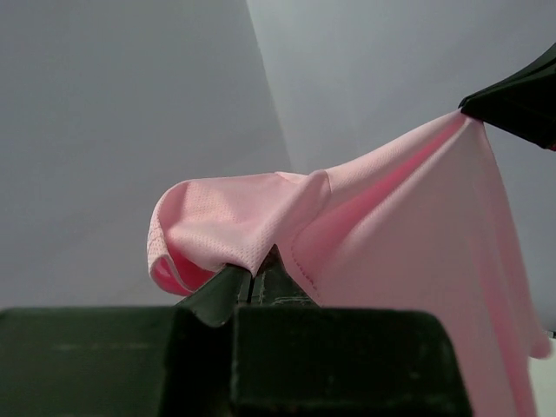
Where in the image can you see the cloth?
(226, 234)

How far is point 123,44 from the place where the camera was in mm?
699

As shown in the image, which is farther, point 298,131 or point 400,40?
point 298,131

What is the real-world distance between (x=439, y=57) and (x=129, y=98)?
662 millimetres

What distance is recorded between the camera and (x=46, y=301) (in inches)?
24.09

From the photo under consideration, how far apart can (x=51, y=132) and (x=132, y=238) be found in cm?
25.2

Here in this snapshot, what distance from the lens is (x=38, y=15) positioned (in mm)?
595

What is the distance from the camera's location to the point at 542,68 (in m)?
0.298

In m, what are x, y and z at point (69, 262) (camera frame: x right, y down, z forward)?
(-0.382, 0.096, 0.638)

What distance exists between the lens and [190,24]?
81.1 cm

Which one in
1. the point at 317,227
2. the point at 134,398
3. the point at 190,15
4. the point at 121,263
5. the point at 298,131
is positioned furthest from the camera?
the point at 298,131

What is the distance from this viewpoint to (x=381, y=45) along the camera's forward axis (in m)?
0.780

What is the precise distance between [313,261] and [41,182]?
0.619 meters

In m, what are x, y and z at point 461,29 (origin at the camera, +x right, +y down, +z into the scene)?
(0.384, -0.366, 0.679)

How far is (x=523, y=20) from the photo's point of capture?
62.0cm

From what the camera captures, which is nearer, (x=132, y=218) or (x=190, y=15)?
(x=132, y=218)

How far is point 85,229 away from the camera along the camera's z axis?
656 millimetres

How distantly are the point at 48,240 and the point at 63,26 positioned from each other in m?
0.394
